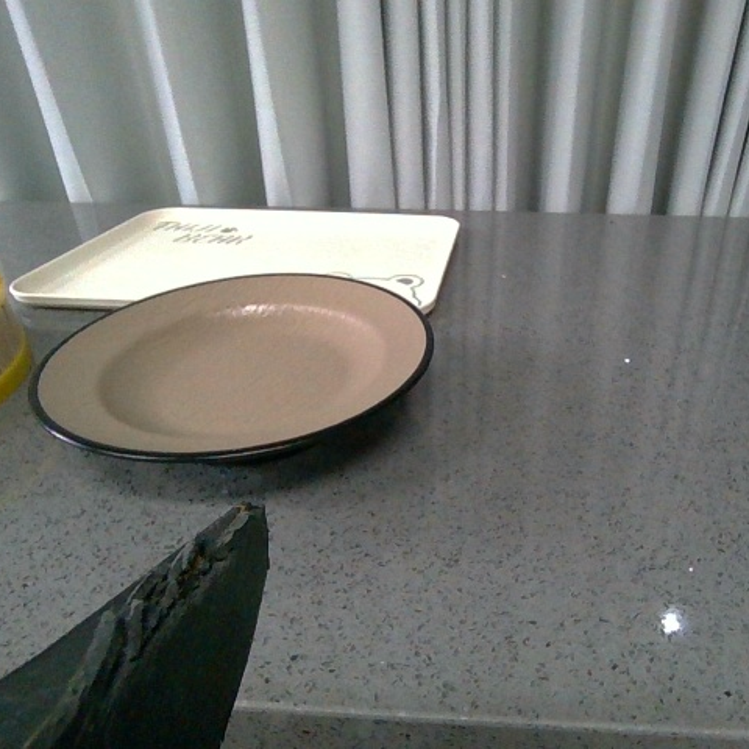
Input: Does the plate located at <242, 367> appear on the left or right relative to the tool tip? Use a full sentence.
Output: To reach the plate located at <242, 367>, the hand has to go left.
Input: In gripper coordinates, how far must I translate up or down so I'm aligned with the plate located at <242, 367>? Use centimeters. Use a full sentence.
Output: The gripper's vertical error to the plate located at <242, 367>, expressed in its own frame, is 13cm down.
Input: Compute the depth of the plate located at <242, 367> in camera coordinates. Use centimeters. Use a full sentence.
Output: Looking through the camera, the plate located at <242, 367> is about 41cm away.
